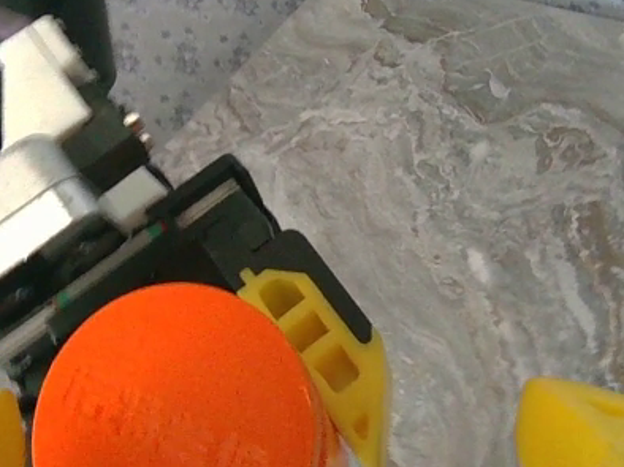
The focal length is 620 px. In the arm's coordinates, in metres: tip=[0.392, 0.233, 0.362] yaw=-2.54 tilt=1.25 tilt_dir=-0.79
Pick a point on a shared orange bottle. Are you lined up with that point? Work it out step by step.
Shared orange bottle: pixel (187, 444)
Where the gripper would land if lowered straight down: (300, 436)
Offset right in the picture ≈ -0.017 m
Offset up in the picture ≈ 0.000 m
Picture right, in the arm's axes = (cos(yaw), sin(yaw)) = (cos(-2.54), sin(-2.54)) = (-0.824, -0.566)
Picture up, in the arm's axes = (-sin(yaw), cos(yaw)) = (0.566, -0.824)
Move = offset right × picture right + offset up × picture up = -0.017 × (-0.824, -0.566) + 0.000 × (0.566, -0.824) = (0.014, 0.010) m
Target = tip + move = (0.392, 0.233) + (0.014, 0.010) = (0.406, 0.243) m
Distance to move = √(0.014² + 0.010²) = 0.017 m
Lined up (within 0.02 m)? 0.017 < 0.02, so yes
